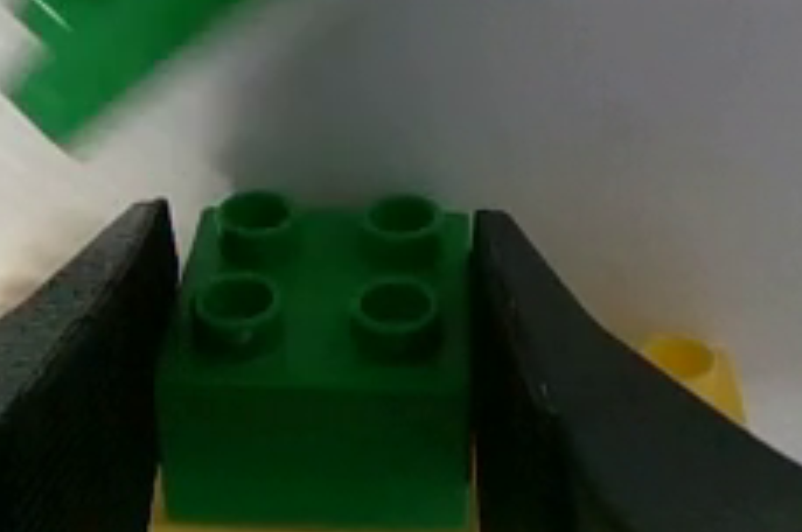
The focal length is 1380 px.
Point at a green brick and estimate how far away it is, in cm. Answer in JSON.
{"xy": [320, 341], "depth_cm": 13.9}
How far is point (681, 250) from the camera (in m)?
0.163
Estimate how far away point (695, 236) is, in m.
0.162
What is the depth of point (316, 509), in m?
0.140
